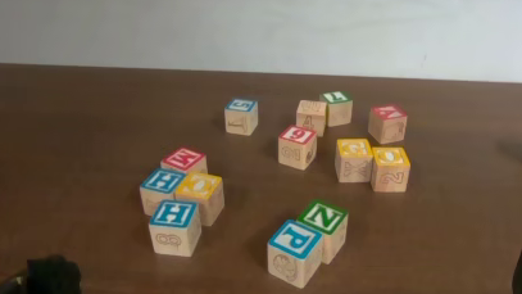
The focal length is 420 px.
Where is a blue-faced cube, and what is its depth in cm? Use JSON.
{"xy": [176, 217], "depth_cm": 31.2}
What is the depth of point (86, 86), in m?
0.586
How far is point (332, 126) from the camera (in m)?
0.489
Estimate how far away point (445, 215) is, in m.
0.360
